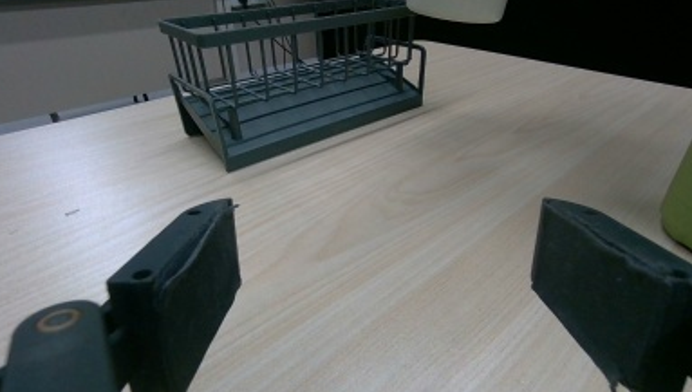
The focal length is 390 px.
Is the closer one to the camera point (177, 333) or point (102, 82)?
point (177, 333)

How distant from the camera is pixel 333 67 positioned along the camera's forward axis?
418mm

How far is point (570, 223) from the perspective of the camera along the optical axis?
0.271 feet

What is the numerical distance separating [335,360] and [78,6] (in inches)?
61.97

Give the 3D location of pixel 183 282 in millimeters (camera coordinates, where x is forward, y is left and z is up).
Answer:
(72, 29, -16)

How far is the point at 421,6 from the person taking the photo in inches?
11.55

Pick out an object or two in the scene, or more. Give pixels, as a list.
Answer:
- basket [297,74]

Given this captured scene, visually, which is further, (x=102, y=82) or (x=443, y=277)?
(x=102, y=82)

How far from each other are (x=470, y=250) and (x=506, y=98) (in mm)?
288

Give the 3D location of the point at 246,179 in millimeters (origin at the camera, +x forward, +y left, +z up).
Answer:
(302, 76, 12)

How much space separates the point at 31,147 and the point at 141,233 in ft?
0.689

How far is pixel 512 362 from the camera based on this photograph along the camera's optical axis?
166 mm

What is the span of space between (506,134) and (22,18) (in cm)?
151.3

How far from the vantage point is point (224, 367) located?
169 mm

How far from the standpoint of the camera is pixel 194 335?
0.251 ft

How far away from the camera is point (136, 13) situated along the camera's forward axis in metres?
1.399

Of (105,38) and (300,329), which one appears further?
(105,38)

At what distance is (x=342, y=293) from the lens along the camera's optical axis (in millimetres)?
203
